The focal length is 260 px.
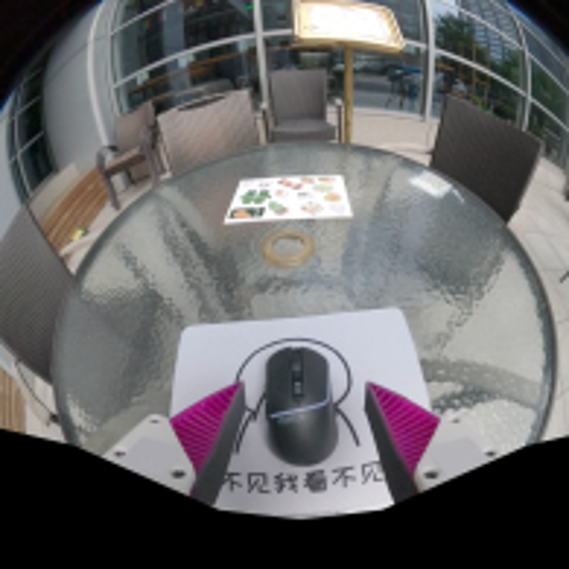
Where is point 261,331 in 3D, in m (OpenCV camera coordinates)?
(-0.027, 0.052, 0.285)

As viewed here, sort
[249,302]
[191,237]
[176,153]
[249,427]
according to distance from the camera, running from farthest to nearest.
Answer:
[176,153] > [191,237] > [249,302] > [249,427]

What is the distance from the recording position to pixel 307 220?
0.41m

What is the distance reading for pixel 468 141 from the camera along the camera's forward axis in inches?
29.71

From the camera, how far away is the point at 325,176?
0.50m

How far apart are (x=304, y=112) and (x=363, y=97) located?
2.878ft

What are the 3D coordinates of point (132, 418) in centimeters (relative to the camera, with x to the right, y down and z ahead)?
(-18.2, 15.6, 22.8)

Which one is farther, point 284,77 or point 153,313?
point 284,77

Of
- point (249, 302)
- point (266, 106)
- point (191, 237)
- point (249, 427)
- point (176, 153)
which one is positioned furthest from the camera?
point (266, 106)

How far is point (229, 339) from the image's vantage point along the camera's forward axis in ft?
0.93

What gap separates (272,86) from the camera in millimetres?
1778

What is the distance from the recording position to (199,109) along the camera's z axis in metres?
1.01

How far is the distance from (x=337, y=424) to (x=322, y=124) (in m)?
2.27

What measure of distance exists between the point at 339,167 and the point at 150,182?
8.905ft

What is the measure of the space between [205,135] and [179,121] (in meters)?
0.17

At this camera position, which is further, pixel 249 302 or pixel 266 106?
pixel 266 106

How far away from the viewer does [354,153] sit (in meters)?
0.57

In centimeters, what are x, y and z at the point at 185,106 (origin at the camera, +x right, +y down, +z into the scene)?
(-54.3, -93.8, 102.1)

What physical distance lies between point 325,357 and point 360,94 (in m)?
3.04

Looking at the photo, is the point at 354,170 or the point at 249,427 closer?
the point at 249,427

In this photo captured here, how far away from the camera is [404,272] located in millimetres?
317

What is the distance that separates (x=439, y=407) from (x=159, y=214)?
1.913 feet

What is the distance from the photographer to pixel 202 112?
102.1 centimetres
